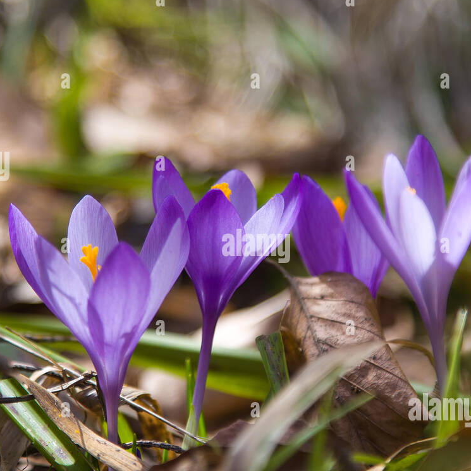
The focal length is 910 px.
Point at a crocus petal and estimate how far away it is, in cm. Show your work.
Location: (117, 312)
Endpoints: (105, 392), (125, 243)
Size in pixels = sqrt((125 - 105)**2 + (392 - 243)**2) = 150 px
Physical size ~ 4.0 cm
Distance = focal length * physical size / size in pixels = 910 * 4.0 / 150 = 24.3 cm
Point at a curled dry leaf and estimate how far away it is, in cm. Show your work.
Location: (375, 375)
Endpoints: (308, 279), (400, 448)
Size in pixels = sqrt((400 - 308)**2 + (448 - 279)**2) = 192 px
Physical size ~ 5.9 cm
Distance = focal length * physical size / size in pixels = 910 * 5.9 / 192 = 28.0 cm
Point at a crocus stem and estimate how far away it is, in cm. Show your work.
Location: (203, 367)
Endpoints: (193, 433), (211, 317)
Size in pixels = sqrt((211 - 193)**2 + (433 - 317)**2) = 117 px
Physical size ~ 3.5 cm
Distance = focal length * physical size / size in pixels = 910 * 3.5 / 117 = 27.2 cm
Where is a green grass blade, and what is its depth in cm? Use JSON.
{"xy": [31, 419], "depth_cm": 26.4}
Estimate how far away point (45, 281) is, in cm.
24.3
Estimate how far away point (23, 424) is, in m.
0.262
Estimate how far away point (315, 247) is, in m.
0.291
